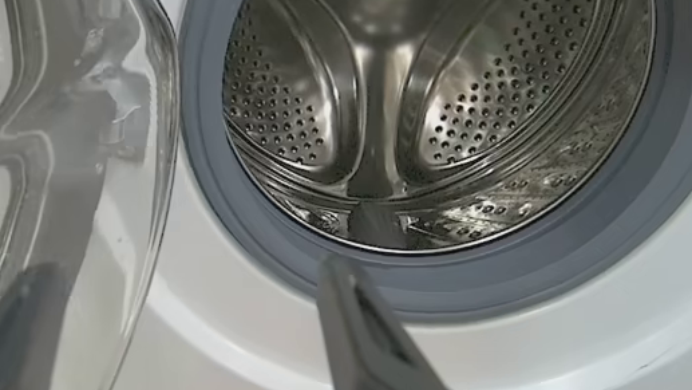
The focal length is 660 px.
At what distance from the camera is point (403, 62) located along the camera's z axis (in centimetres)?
65.9

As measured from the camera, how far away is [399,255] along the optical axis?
49.2cm

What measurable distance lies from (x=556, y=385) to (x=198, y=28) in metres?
0.342

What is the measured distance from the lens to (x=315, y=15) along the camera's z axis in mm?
650

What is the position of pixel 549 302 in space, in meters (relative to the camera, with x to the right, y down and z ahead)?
(0.130, 0.071, 0.472)

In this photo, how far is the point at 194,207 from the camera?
40.8 centimetres

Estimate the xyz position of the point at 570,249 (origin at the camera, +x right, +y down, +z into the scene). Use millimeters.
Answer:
(137, 34, 453)

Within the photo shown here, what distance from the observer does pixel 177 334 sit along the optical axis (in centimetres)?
43.9

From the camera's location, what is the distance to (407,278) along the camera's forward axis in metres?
0.473

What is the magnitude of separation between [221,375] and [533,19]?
15.69 inches

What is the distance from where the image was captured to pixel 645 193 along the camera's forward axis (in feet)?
1.419

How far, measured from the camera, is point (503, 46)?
627 millimetres

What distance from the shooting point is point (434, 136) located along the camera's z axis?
68.5 centimetres

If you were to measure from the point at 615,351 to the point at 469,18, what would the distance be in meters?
0.309

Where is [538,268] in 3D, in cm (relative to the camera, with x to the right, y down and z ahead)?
(11.9, 4.7, 45.6)
